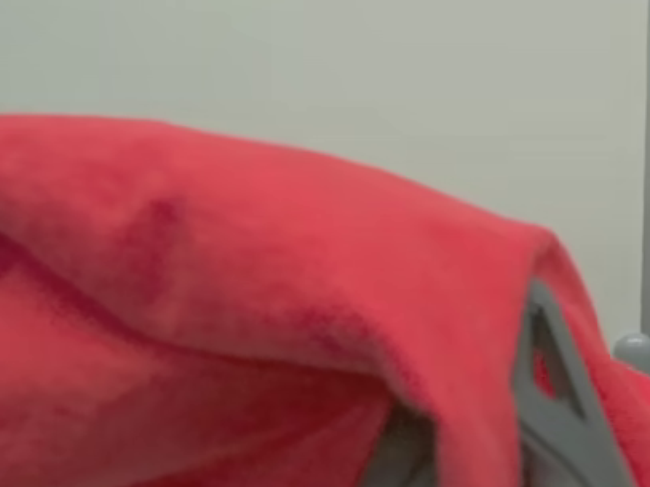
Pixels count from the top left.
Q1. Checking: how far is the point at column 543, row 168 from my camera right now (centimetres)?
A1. About 67.3 centimetres

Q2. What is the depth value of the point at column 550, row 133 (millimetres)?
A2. About 662 millimetres

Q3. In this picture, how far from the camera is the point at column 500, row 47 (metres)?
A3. About 0.643 metres

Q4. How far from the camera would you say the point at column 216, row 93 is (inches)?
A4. About 27.4 inches

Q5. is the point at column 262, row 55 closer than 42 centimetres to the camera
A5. No

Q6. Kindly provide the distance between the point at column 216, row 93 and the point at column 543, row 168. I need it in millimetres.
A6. About 286 millimetres

